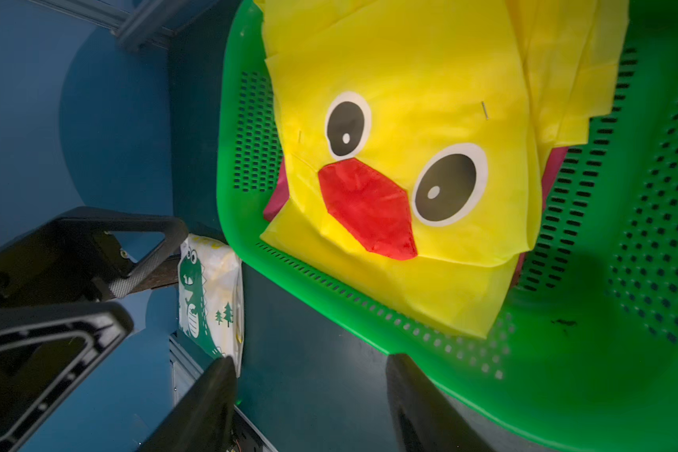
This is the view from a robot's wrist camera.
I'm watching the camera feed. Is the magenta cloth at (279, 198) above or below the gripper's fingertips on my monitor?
Above.
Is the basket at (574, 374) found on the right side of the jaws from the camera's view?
Yes.
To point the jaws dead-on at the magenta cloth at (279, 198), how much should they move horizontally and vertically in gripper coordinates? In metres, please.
Left by 0.032 metres; down by 0.030 metres.
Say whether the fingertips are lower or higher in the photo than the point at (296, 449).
Higher.
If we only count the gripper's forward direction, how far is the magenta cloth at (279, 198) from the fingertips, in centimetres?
25.6 centimetres.
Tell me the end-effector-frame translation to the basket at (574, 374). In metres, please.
Right by 0.149 metres; down by 0.044 metres; forward by 0.036 metres.
